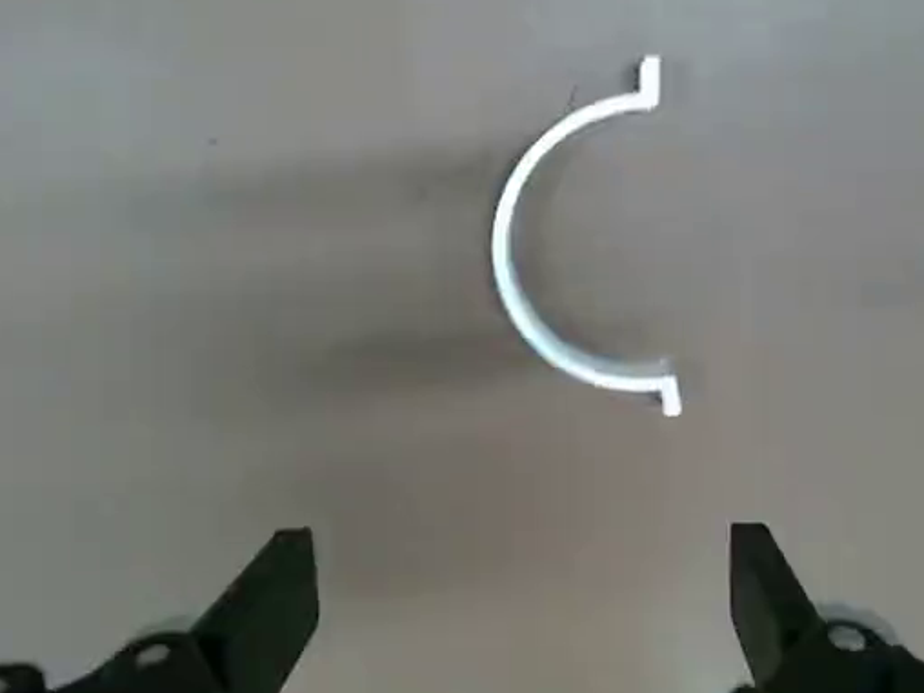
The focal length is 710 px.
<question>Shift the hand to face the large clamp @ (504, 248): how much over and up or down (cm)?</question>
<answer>2.6 cm left and 4.7 cm up</answer>
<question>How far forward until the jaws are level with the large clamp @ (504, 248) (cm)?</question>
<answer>22.7 cm</answer>
